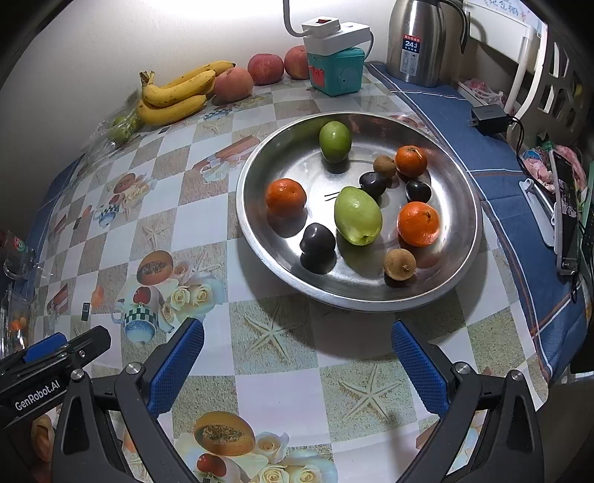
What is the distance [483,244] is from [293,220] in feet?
0.659

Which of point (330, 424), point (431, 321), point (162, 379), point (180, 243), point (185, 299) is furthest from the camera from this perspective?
point (180, 243)

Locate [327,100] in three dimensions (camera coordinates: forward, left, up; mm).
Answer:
(305, -52, 251)

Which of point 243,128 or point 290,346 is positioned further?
point 243,128

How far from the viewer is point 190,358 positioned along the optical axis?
0.294 ft

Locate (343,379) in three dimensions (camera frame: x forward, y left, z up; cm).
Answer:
(14.9, -3.6, -9.2)

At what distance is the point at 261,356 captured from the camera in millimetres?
164

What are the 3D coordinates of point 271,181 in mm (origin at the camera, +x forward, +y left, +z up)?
(225, 25, 76)

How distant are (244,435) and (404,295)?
16.3 centimetres

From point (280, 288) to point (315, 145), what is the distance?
0.564ft

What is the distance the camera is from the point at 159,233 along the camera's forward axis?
0.229 metres

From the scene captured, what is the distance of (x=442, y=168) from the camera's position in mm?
201

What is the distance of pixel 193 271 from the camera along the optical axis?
7.95 inches

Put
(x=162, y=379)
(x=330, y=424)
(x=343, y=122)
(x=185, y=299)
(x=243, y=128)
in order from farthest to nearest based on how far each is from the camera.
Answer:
(x=243, y=128) → (x=343, y=122) → (x=185, y=299) → (x=330, y=424) → (x=162, y=379)

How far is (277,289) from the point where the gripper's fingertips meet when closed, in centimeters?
6.0

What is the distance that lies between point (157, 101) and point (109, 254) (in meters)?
0.308

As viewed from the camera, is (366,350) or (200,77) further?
(200,77)

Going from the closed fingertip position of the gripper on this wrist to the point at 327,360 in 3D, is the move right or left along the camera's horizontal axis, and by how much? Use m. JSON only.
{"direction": "right", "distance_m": 0.023}

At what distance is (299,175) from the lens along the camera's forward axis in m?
0.236

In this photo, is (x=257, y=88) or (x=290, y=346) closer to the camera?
(x=290, y=346)

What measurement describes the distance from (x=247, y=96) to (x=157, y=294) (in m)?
0.370

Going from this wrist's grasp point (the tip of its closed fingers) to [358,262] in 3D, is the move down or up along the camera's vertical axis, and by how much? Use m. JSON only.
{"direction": "up", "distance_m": 0.031}

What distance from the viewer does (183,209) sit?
238 millimetres

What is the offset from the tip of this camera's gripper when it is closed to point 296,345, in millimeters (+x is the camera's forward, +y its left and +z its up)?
(36, 0, -32)

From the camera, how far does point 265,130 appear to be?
0.279 meters

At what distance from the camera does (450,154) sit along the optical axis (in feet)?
0.622

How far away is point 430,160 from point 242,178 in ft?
0.681
